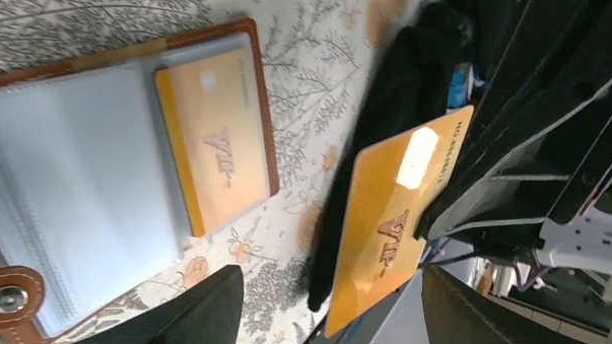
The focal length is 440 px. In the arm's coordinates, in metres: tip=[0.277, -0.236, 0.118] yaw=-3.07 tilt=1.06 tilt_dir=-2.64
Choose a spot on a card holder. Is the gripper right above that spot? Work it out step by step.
Card holder: at (1, 108)
Spot straight below the gripper: (333, 269)
Error right in the image ≈ -0.043 m
Error up in the image ≈ 0.051 m
Image right, in the arm's axes = (cos(yaw), sin(yaw)) = (cos(-3.07), sin(-3.07)) = (-0.997, -0.072)
Image up, in the arm's axes = (-sin(yaw), cos(yaw)) = (0.072, -0.997)
Move = error right · image right + error up · image up = -0.043 · (-0.997, -0.072) + 0.051 · (0.072, -0.997) = (0.047, -0.048) m
Goal = tip + move = (0.277, -0.236) + (0.047, -0.048) = (0.324, -0.284) m
Length of the move = √(0.047² + (-0.048)²) = 0.067 m
Lined up (within 0.02 m)? 0.067 ≥ 0.02, so no
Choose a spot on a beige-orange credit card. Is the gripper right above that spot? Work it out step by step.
Beige-orange credit card: at (207, 87)
Spot straight below the gripper: (333, 269)
Error right in the image ≈ 0.040 m (measured in the arm's xy plane; from this camera angle, the point appears left of the landing spot)
Error up in the image ≈ 0.042 m
Image right, in the arm's axes = (cos(yaw), sin(yaw)) = (cos(-3.07), sin(-3.07)) = (-0.997, -0.072)
Image up, in the arm's axes = (-sin(yaw), cos(yaw)) = (0.072, -0.997)
Move = error right · image right + error up · image up = 0.040 · (-0.997, -0.072) + 0.042 · (0.072, -0.997) = (-0.037, -0.045) m
Goal = tip + move = (0.277, -0.236) + (-0.037, -0.045) = (0.240, -0.281) m
Length of the move = √((-0.037)² + (-0.045)²) = 0.058 m
Lined up (within 0.02 m)? 0.058 ≥ 0.02, so no
